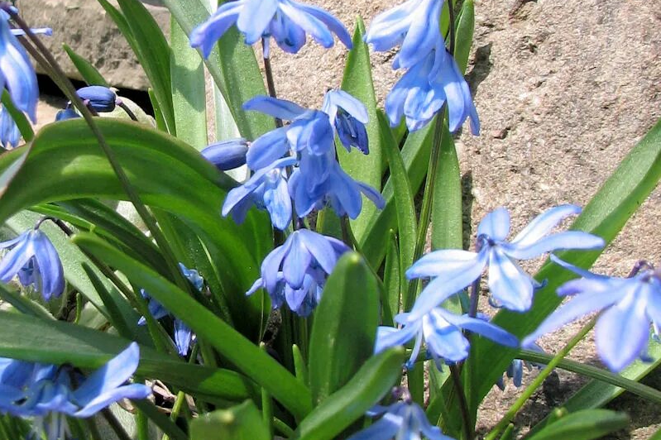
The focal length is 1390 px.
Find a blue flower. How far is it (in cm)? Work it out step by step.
Position in the image: (497, 258)
Opposite edges: (414, 306), (598, 236)
Apparent span = √((598 − 414)² + (306 − 236)²) = 197 px
Actual span ≈ 4.1 cm
Distance from the camera = focal length × actual span ÷ apparent span = 1390 × 4.1 ÷ 197 = 28.9 cm
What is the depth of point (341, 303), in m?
0.286
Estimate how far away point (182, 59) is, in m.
0.454
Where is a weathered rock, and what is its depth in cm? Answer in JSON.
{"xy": [89, 33], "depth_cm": 75.2}
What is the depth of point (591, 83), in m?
0.406
